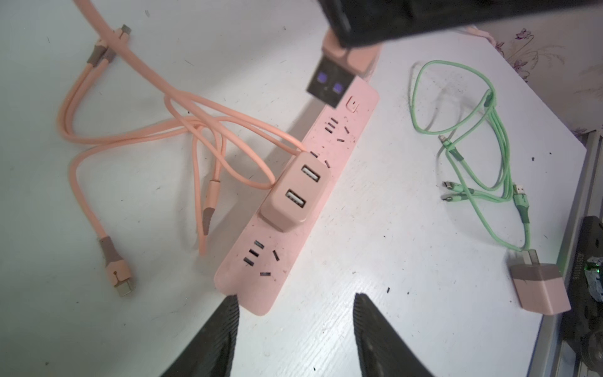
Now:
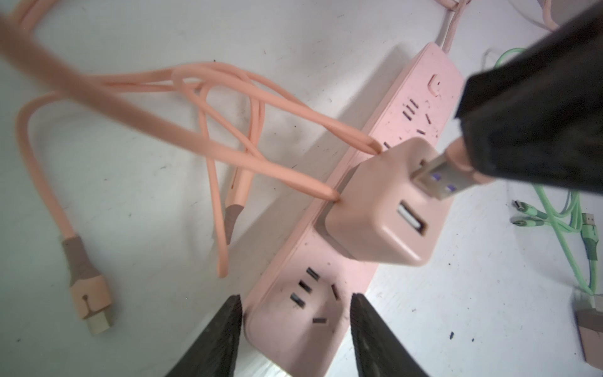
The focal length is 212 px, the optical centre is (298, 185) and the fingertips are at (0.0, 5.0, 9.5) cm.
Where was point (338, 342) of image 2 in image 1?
[279, 287]
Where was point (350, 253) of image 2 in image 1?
[280, 228]
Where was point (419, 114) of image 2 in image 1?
[338, 127]
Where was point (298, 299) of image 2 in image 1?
[248, 261]
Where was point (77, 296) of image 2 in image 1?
[110, 272]
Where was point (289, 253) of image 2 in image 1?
[241, 232]
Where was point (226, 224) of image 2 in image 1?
[203, 221]
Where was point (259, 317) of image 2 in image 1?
[222, 274]
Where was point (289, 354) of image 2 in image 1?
[244, 295]
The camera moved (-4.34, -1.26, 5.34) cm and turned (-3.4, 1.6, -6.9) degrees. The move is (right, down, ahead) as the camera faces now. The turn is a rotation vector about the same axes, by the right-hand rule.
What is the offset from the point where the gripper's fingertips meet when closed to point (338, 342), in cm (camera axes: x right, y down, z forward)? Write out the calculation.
In image 1: (279, 287)
Lens distortion: small
With the camera's turn undone = (279, 287) rotated by (3.4, -1.6, 6.9) degrees = (262, 269)
Disparity in x = 262 − 338 = -76 px
Pixels from centre = 262 − 298 = -36 px
Depth = (focal length × move right − pixels from centre × move ahead) ÷ disparity = (212 × (-4.34) − (-36) × 5.34) ÷ (-76) = (-920.08 − (-192.24)) ÷ (-76) = -727.84 ÷ (-76) = 9.6 cm
Right of the camera ≈ 1.8 cm
Down from the camera ≈ 6.7 cm
Offset = (right, down, depth) − fingertips = (1.8, 6.7, 9.6) − (0.0, 5.0, 9.5) = (1.8, 1.7, 0.1) cm
Would the fingertips close on that exact spot? maybe
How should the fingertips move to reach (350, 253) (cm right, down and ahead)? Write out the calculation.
In image 1: (280, 228)
Lens distortion: small
With the camera's turn undone = (280, 228) rotated by (3.4, -1.6, 6.9) degrees = (270, 212)
Disparity in x = 270 − 350 = -80 px
Pixels from centre = 270 − 298 = -28 px
Depth = (focal length × move right − pixels from centre × move ahead) ÷ disparity = (212 × (-4.34) − (-28) × 5.34) ÷ (-80) = (-920.08 − (-149.52)) ÷ (-80) = -770.56 ÷ (-80) = 9.6 cm
Right of the camera ≈ 2.4 cm
Down from the camera ≈ 2.9 cm
Offset = (right, down, depth) − fingertips = (2.4, 2.9, 9.6) − (0.0, 5.0, 9.5) = (2.4, -2.1, 0.1) cm
Would the fingertips close on that exact spot? no
